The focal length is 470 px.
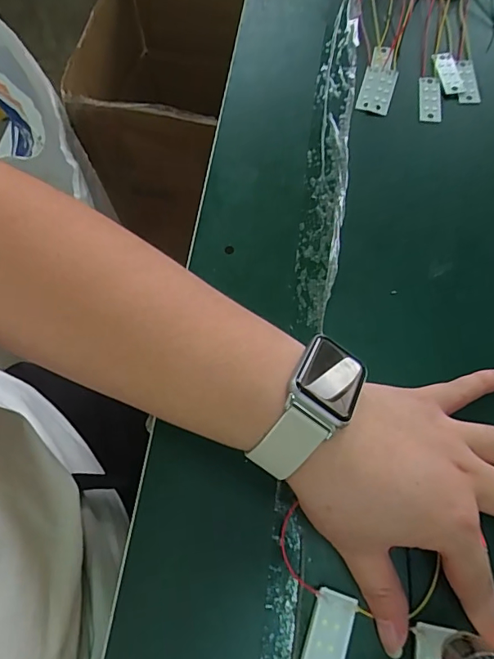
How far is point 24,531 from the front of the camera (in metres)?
0.25

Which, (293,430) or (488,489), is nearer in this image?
(293,430)

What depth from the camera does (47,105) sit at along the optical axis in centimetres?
60.4

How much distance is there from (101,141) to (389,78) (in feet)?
1.50

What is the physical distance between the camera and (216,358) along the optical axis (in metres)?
0.21

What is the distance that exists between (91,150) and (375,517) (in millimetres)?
684

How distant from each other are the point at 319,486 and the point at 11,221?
0.19 m

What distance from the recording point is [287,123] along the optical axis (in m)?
0.37

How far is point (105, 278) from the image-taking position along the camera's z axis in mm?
219

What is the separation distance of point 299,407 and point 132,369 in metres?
0.08

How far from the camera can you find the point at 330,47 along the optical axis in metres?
0.40

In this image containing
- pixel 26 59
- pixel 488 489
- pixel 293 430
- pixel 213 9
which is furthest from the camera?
pixel 213 9

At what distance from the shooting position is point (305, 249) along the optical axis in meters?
0.33

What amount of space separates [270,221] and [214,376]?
165mm

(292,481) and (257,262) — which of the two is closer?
(292,481)

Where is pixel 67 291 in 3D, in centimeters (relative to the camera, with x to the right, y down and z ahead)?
(-8.2, -1.7, 21.6)

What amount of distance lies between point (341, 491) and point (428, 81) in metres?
0.34

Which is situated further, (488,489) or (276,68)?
(276,68)

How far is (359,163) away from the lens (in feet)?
1.15

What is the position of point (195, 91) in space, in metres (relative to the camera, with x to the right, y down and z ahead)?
(-0.104, -0.478, 0.942)

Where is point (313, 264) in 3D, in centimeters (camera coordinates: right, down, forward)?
(4.6, -4.5, 32.4)

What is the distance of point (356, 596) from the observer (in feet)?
0.81

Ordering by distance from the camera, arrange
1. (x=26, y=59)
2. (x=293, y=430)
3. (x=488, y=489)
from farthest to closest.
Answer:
(x=26, y=59), (x=488, y=489), (x=293, y=430)
